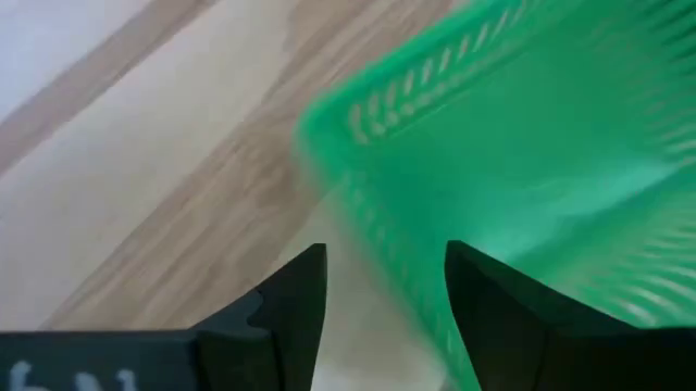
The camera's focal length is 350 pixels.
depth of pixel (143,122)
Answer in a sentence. Pixel (143,122) lies at roughly 14.6cm from the camera.
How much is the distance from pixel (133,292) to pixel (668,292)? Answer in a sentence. In the real scene, pixel (133,292) and pixel (668,292) are separated by 25.1cm, point to point.
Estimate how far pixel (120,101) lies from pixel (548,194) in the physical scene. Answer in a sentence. A string stretched from pixel (548,194) to pixel (120,101) would measure 20.4cm.
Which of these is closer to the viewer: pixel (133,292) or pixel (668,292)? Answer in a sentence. Weighing pixel (133,292) against pixel (668,292) for camera distance, the nearer is pixel (133,292).
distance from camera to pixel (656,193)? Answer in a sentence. Measured from the camera, pixel (656,193) is 18.3cm away.
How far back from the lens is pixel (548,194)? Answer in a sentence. In camera coordinates, pixel (548,194) has a depth of 18.0cm.
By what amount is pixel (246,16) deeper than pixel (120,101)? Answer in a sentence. The distance from the camera to pixel (246,16) minus the distance to pixel (120,101) comes out to 3.0cm.
